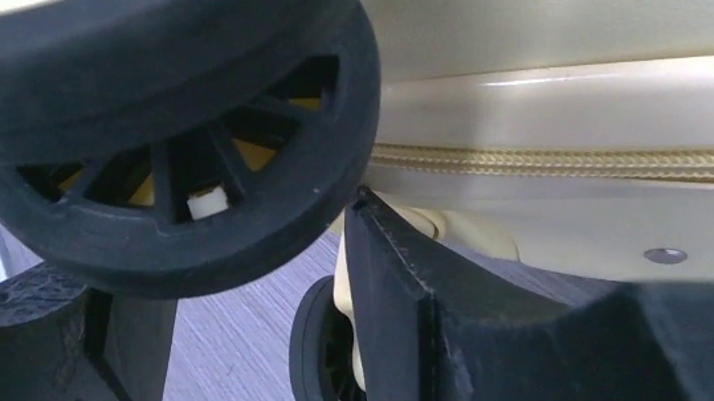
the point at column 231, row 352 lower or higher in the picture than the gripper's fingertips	Lower
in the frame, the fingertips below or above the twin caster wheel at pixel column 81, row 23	Below
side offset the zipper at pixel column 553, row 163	0.067 m right
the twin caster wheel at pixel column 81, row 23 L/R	Left
